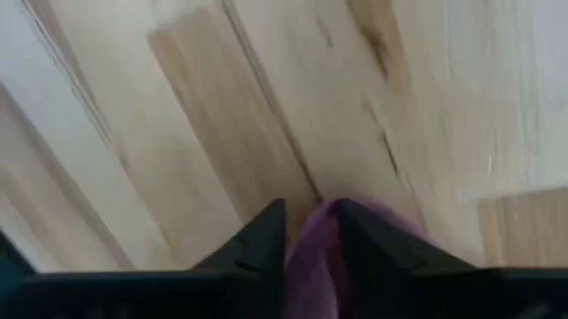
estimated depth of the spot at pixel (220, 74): 4.5 inches
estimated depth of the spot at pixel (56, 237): 7.6 inches
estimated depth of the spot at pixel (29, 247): 8.1 inches
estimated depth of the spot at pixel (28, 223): 7.6 inches
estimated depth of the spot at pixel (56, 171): 6.4 inches
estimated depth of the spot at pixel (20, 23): 5.0 inches
